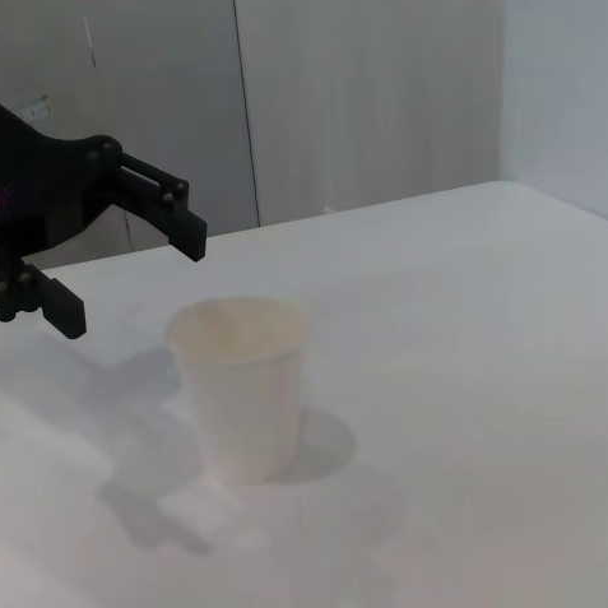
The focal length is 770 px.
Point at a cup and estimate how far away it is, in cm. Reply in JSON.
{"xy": [241, 380], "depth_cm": 37.5}
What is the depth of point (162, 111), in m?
1.696
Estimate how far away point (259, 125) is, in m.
1.700
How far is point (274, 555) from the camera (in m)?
0.373
